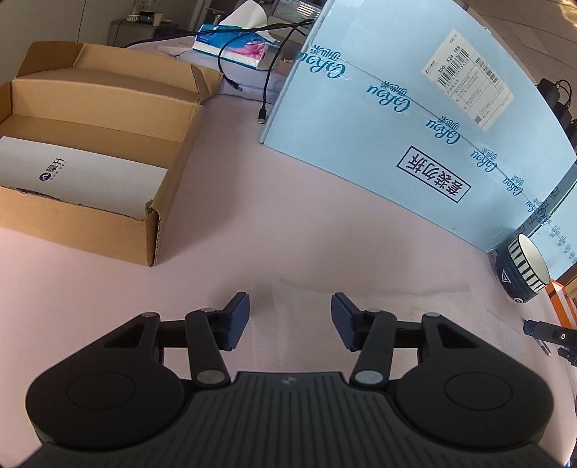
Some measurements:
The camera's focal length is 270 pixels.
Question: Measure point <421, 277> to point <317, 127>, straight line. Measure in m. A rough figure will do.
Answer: roughly 0.21 metres

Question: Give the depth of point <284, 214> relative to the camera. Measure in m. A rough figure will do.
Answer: roughly 0.25 metres

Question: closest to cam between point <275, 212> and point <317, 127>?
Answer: point <275, 212>

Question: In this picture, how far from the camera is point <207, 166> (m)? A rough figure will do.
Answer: roughly 0.26 metres

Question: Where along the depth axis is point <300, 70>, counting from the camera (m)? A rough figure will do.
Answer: roughly 0.26 metres

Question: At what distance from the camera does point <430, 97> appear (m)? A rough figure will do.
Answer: roughly 0.26 metres

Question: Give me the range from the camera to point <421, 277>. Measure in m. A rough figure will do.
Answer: roughly 0.28 metres

